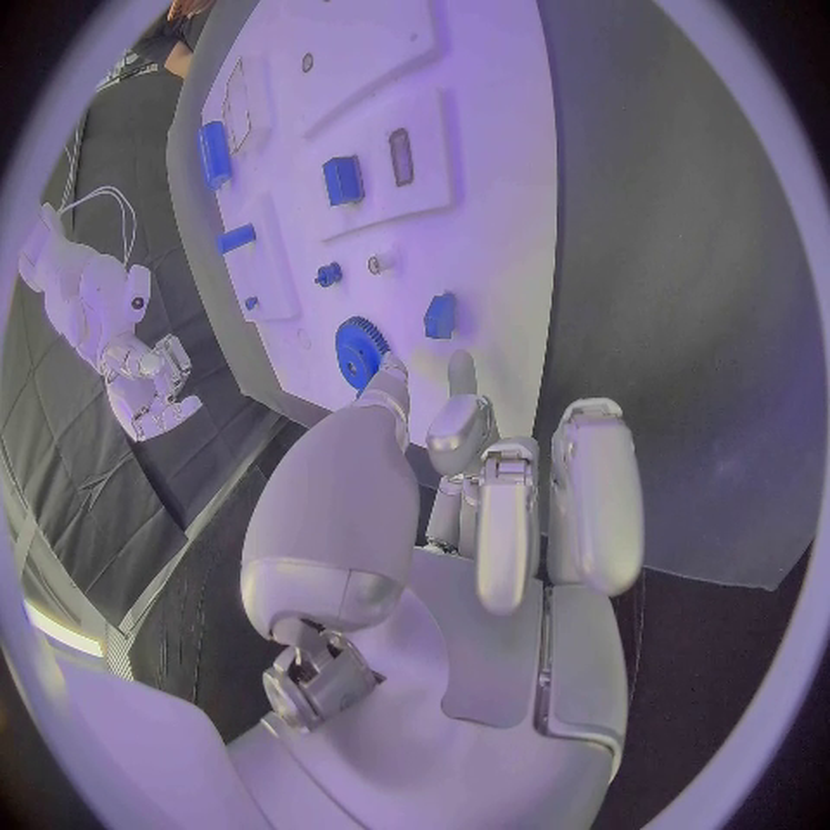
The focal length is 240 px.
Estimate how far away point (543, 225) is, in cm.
9.1
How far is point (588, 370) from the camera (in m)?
0.118
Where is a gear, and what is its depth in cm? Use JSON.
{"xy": [358, 351], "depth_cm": 18.4}
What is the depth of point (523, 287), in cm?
11.2
